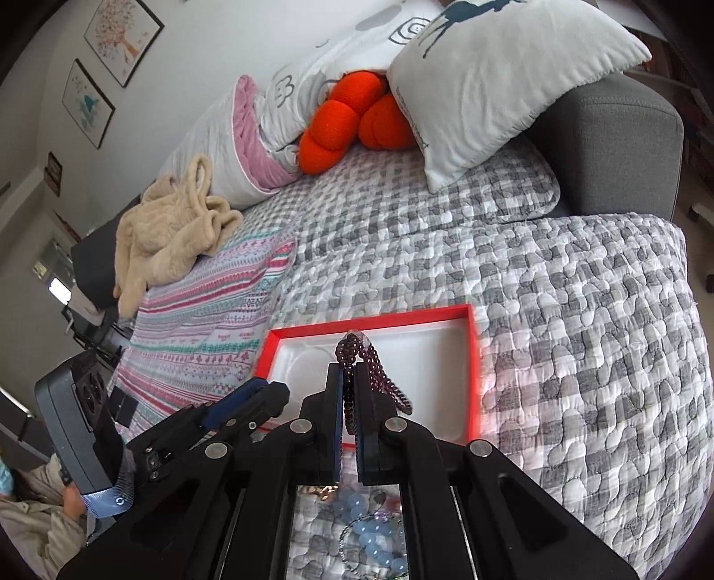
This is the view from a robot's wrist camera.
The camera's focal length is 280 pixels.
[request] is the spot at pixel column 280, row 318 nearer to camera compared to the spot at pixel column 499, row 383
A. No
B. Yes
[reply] A
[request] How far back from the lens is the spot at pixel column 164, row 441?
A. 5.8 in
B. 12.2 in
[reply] A
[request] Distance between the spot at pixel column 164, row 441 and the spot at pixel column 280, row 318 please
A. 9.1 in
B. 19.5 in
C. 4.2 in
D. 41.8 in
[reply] A
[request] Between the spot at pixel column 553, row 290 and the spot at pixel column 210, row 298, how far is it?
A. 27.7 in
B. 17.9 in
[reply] A
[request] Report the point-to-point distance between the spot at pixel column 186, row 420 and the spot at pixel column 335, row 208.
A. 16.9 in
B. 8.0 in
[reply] A
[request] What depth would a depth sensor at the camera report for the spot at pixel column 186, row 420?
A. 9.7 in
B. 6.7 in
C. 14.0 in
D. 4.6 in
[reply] B
